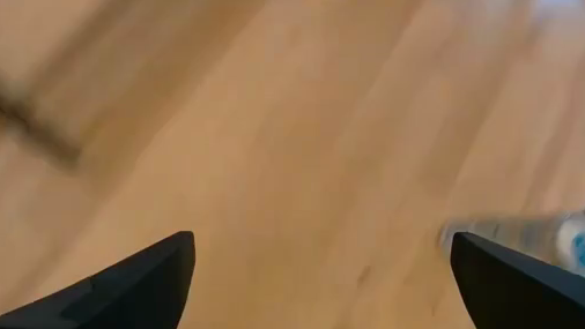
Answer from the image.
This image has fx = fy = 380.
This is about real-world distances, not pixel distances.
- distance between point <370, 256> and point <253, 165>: 0.152 m.
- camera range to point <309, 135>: 0.384 m.
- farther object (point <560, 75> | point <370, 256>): Point <560, 75>.
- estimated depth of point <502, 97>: 0.473 m.
